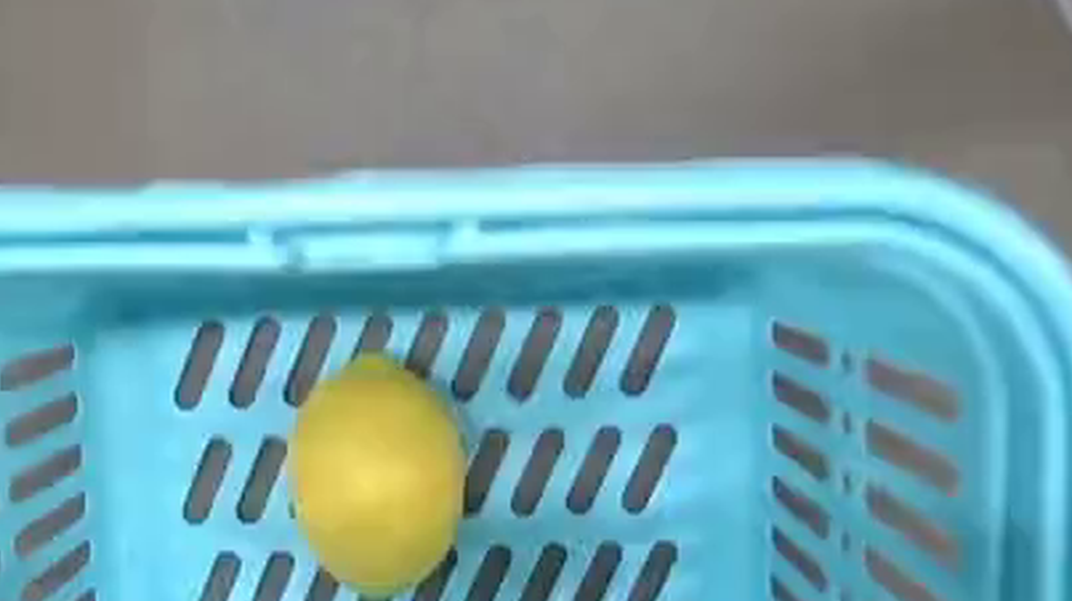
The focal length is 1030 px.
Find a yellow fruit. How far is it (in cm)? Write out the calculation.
Pixel: (373, 445)
Opposite edges: (377, 357), (377, 594)
Size in pixels = 594 − 357 = 237 px
Real size ≈ 8.4 cm
Depth = focal length × real size ÷ size in pixels = 1030 × 8.4 ÷ 237 = 36.5 cm
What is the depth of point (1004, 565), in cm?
23.8
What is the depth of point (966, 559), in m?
0.251
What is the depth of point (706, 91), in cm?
38.7
